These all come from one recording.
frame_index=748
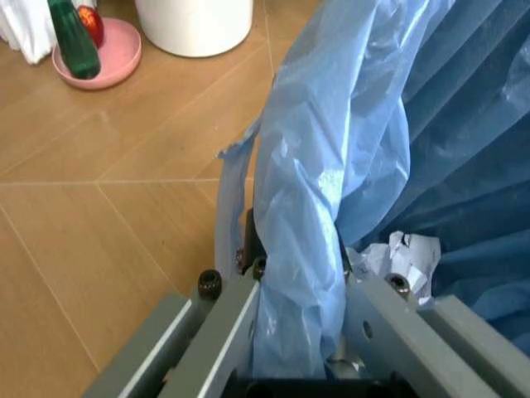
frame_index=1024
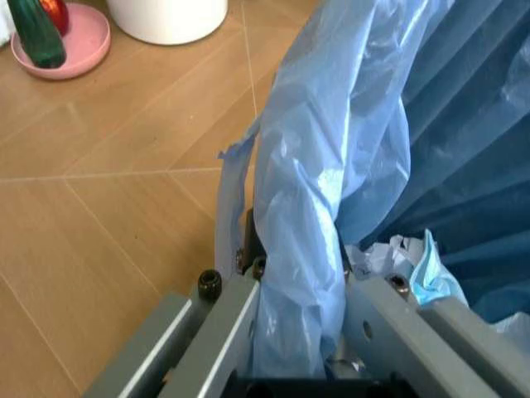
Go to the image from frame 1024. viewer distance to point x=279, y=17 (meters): 0.812
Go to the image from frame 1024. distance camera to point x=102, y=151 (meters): 0.532
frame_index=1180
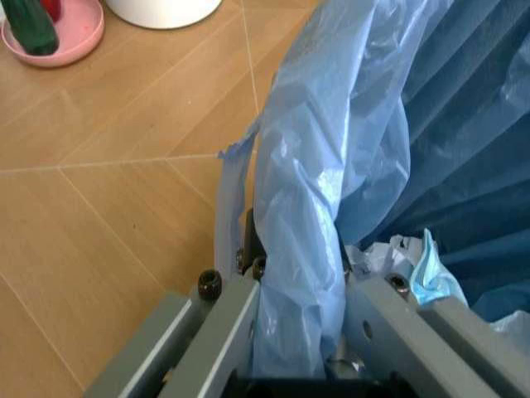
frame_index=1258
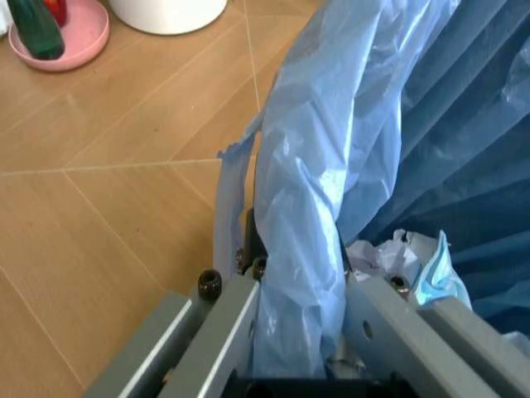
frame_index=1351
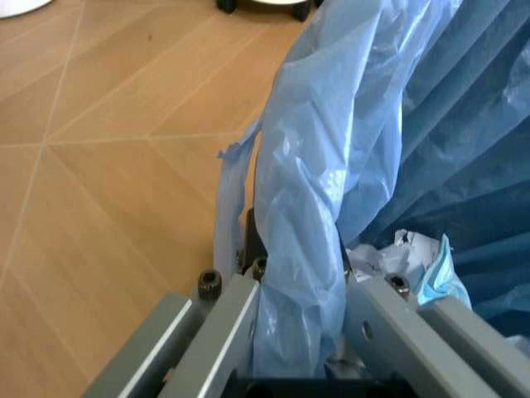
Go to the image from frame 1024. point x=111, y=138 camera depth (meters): 0.548
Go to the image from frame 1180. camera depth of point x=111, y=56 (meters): 0.617
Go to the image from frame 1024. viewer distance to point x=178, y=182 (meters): 0.523
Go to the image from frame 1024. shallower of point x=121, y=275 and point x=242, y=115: point x=121, y=275
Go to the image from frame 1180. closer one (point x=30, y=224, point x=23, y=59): point x=30, y=224
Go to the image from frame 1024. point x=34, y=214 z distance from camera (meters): 0.456
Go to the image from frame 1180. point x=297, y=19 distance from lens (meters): 0.749
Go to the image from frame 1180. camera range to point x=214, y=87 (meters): 0.612
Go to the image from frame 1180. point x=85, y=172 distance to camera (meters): 0.486
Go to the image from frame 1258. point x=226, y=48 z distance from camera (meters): 0.690
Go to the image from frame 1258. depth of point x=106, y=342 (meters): 0.382
